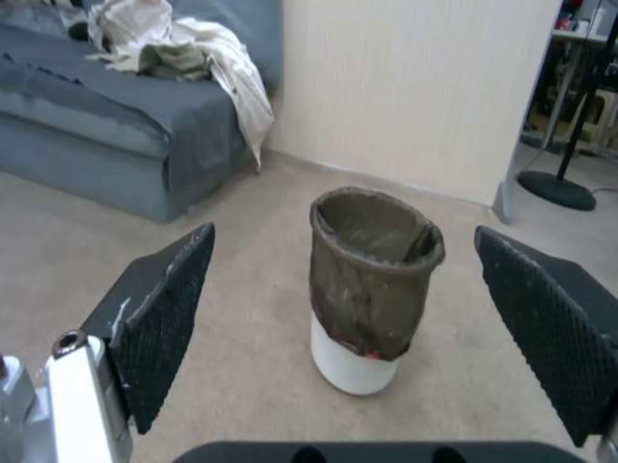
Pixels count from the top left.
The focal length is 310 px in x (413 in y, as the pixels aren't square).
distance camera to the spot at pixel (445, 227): 1.27 m
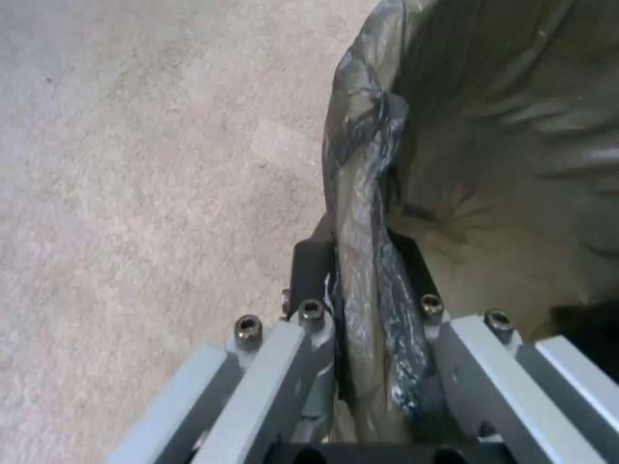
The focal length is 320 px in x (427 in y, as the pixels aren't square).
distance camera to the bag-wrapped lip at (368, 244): 0.11 m
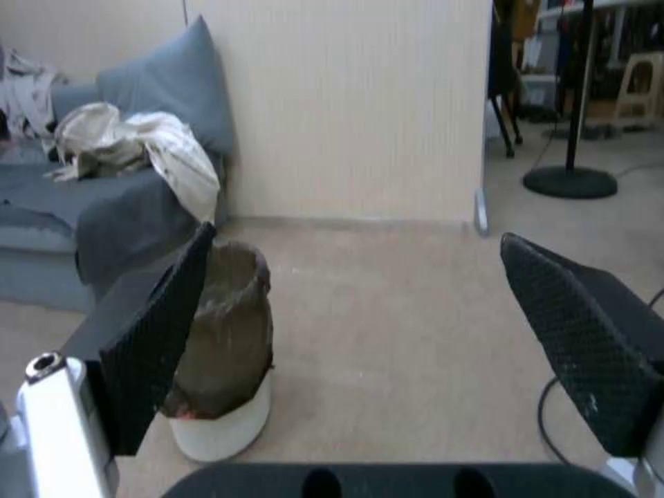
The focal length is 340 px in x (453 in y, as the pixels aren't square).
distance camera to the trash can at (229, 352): 0.57 m
